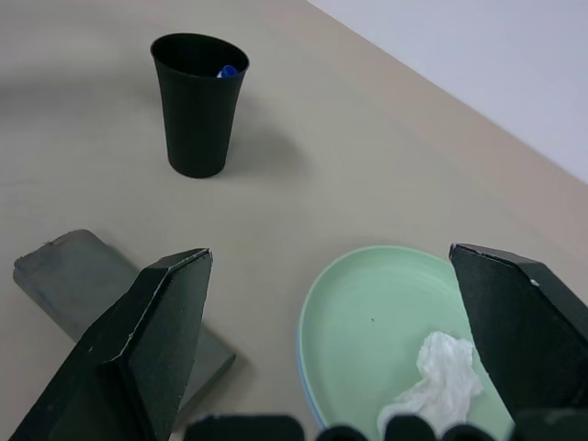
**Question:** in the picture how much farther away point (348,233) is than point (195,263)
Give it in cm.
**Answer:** 27 cm

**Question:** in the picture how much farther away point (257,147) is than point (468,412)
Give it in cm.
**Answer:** 17 cm

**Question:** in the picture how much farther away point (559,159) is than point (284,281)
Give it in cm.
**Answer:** 29 cm

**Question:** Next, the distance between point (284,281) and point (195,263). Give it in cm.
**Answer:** 22 cm

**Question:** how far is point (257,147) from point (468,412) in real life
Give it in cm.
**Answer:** 32 cm

